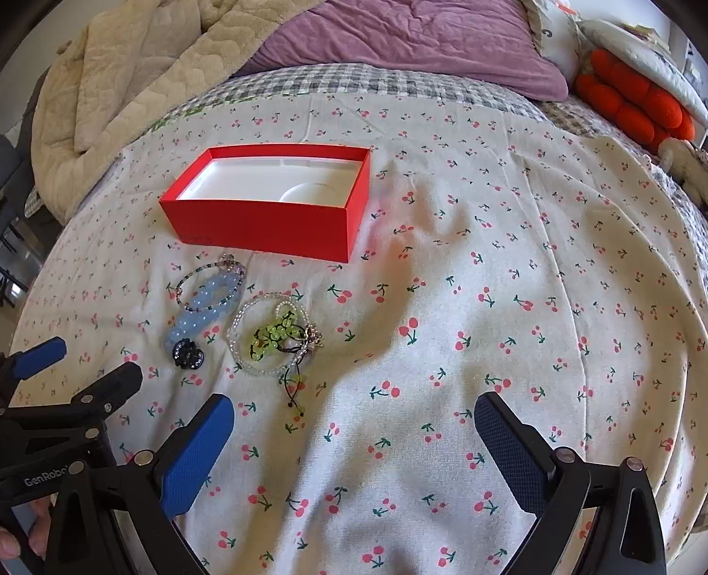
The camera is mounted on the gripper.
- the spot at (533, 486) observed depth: 56 mm
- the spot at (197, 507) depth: 125 mm
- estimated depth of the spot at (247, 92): 391 mm
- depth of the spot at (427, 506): 126 mm
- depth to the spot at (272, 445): 155 mm
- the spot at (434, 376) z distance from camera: 177 mm
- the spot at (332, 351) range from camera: 190 mm
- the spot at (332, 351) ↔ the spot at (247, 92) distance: 467 mm
